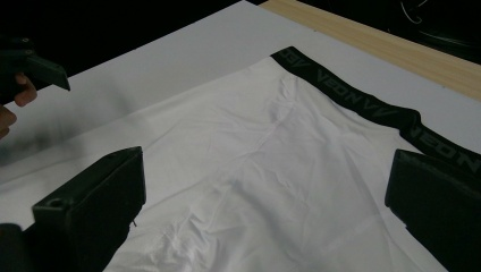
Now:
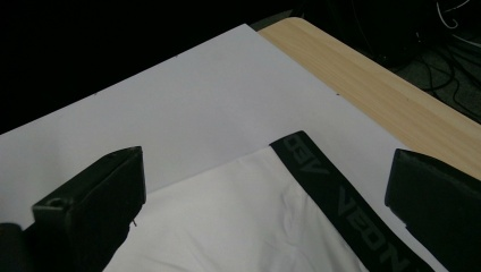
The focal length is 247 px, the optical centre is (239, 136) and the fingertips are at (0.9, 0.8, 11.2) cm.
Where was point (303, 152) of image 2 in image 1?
[292, 57]
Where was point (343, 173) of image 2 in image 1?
[320, 64]
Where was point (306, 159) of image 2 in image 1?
[295, 60]
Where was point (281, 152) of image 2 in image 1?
[278, 59]
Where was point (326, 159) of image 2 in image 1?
[308, 58]
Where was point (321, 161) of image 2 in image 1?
[305, 60]
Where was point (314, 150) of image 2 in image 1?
[300, 55]
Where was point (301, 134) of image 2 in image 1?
[291, 48]
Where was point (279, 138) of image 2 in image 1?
[276, 51]
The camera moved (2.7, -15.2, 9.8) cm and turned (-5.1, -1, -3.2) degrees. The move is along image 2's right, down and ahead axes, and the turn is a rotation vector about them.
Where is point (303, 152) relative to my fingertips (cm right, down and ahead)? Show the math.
Same point in image 1: (292, 57)
Lens distortion: small
Without the rotation = (292, 57) rotated by (5.1, 1, 3.2) degrees = (303, 35)
Parallax in y = 35 - 152 = -117 px
Pixels from centre = 35 - 136 = -101 px
Depth = (focal length * move down - pixels from centre * move ahead) / parallax = (247 * (-15.2) - (-101) * 9.8) / (-117) = (-3754.4 - (-989.8)) / (-117) = -2764.6 / (-117) = 23.6 cm
Right of the camera = (x - centre x) * depth / focal length = (303 - 239) * 23.6 / 247 = 6.1 cm
Down from the camera = (y - centre y) * depth / focal length = (152 - 136) * 23.6 / 247 = 1.5 cm
From the fingertips = (right, down, depth) - fingertips = (6.1, 1.5, 23.6) - (0.9, 0.8, 11.2) = (5.2, 0.7, 12.4) cm
Is that point where the fingertips would close? no
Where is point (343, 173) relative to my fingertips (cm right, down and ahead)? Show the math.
Same point in image 1: (320, 64)
Lens distortion: small
Without the rotation = (320, 64) rotated by (5.1, 1, 3.2) degrees = (332, 44)
Parallax in y = 44 - 173 = -129 px
Pixels from centre = 44 - 136 = -92 px
Depth = (focal length * move down - pixels from centre * move ahead) / parallax = (247 * (-15.2) - (-92) * 9.8) / (-129) = (-3754.4 - (-901.6)) / (-129) = -2852.8 / (-129) = 22.1 cm
Right of the camera = (x - centre x) * depth / focal length = (343 - 239) * 22.1 / 247 = 9.3 cm
Down from the camera = (y - centre y) * depth / focal length = (173 - 136) * 22.1 / 247 = 3.3 cm
From the fingertips = (right, down, depth) - fingertips = (9.3, 3.3, 22.1) - (0.9, 0.8, 11.2) = (8.4, 2.5, 10.9) cm
Is that point where the fingertips would close? no
